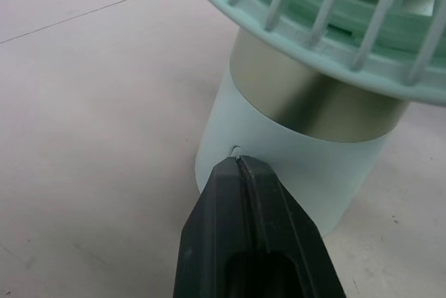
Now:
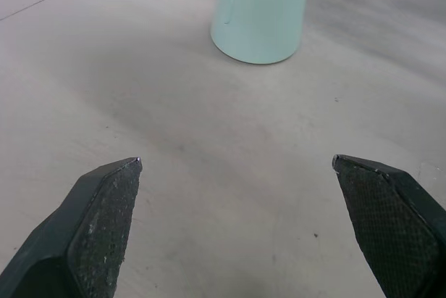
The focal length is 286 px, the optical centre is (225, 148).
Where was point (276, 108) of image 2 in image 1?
hidden
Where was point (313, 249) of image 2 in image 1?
out of view
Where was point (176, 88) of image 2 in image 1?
[141, 210]
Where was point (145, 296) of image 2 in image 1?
out of view
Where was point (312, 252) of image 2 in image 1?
out of view
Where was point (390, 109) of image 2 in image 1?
out of view
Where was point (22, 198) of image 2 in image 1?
out of view
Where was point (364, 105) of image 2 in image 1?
[441, 232]
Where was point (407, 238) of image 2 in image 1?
on the gripper
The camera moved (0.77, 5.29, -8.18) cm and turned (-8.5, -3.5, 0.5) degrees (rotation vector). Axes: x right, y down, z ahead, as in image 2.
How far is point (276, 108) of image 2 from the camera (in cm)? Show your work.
Same point in image 1: hidden, so can't triangulate
Depth by eye ~ 20.8 cm
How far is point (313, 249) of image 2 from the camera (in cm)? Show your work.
Same point in image 1: out of view, so can't triangulate
Depth by eye ~ 14.7 cm
